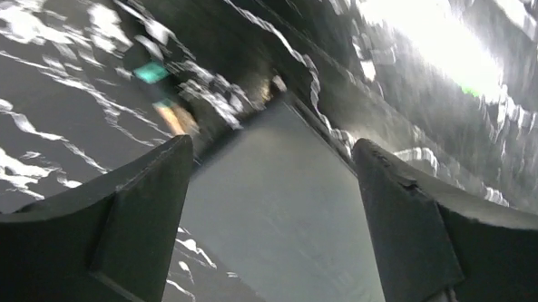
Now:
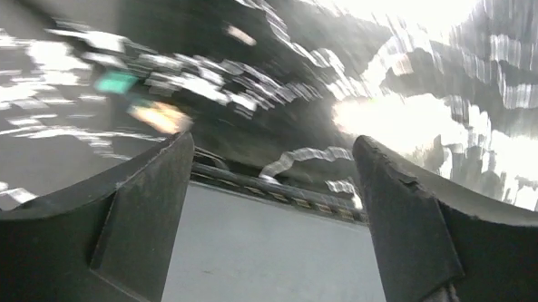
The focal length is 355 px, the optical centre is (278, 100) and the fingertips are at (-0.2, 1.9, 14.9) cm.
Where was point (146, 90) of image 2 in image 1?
[176, 92]
